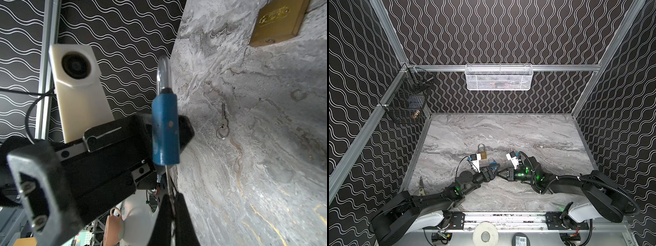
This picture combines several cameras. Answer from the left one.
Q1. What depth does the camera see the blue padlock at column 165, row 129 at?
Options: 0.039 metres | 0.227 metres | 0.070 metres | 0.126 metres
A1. 0.070 metres

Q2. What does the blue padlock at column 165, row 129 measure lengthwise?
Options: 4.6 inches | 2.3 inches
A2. 2.3 inches

